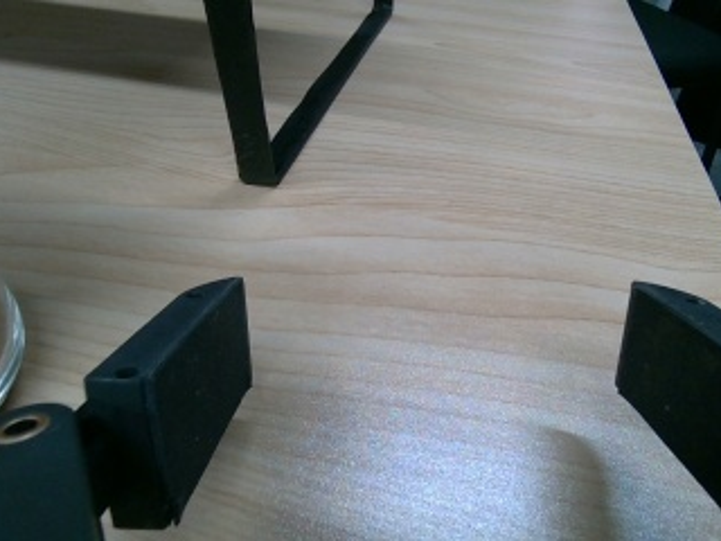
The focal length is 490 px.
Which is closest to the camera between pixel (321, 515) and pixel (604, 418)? pixel (321, 515)
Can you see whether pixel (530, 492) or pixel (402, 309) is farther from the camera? pixel (402, 309)
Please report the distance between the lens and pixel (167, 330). 84 millimetres
